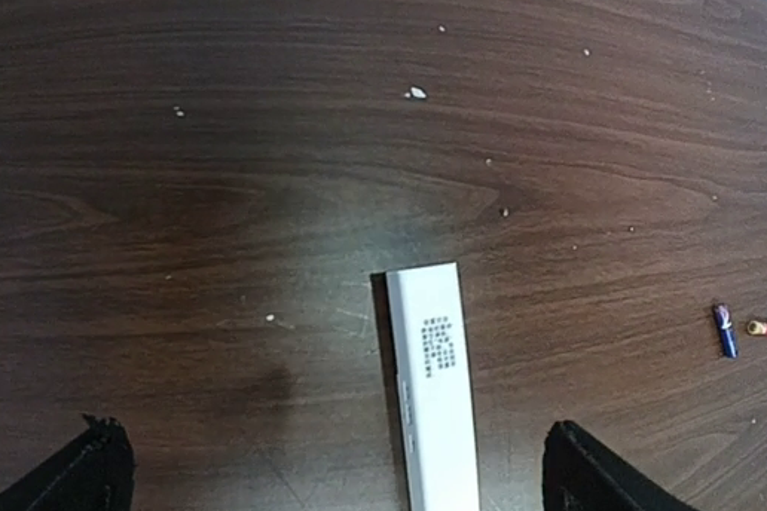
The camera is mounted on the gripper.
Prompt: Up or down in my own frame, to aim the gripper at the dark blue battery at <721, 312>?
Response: down

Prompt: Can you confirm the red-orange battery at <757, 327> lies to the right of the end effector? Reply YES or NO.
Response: YES

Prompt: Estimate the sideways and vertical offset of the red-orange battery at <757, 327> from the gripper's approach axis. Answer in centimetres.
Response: right: 33.1, down: 12.5

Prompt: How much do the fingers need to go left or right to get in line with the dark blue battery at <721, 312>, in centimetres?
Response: right: 27.8

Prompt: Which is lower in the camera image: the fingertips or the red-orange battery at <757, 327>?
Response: the fingertips

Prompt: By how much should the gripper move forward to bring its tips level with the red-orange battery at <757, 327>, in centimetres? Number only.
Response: 15.9

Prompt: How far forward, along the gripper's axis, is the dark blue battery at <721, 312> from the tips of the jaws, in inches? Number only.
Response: 6.3

